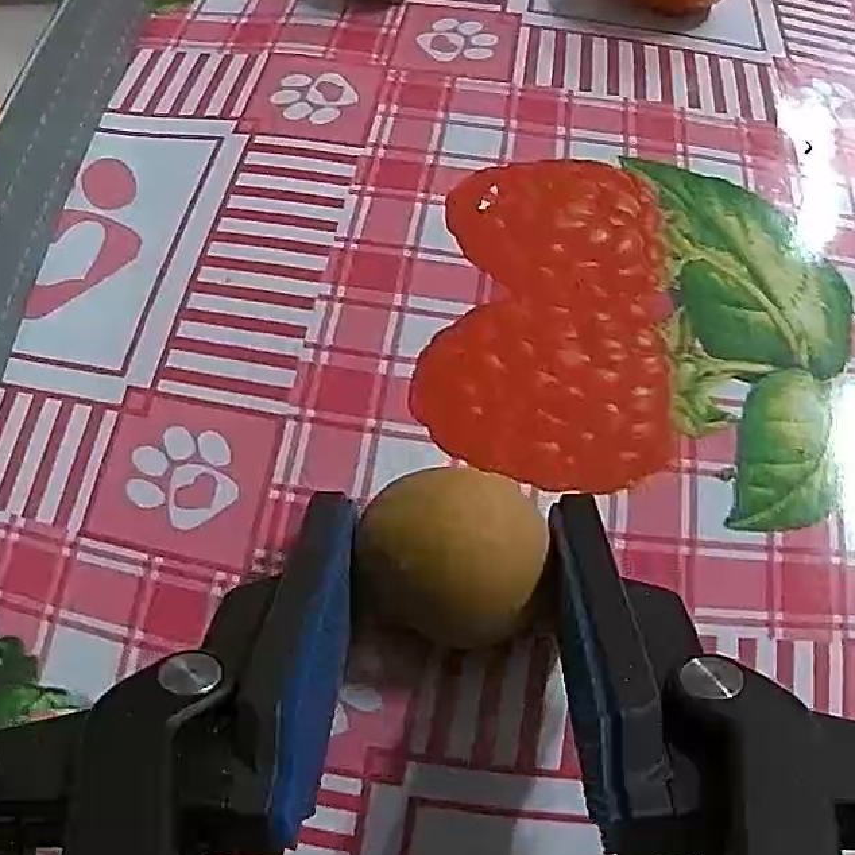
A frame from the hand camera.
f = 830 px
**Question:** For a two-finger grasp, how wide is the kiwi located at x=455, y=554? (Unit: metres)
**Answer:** 0.025 m

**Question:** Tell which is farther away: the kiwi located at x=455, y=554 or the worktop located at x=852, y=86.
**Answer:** the worktop

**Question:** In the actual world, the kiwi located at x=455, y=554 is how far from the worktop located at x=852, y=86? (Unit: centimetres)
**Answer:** 17.0 cm

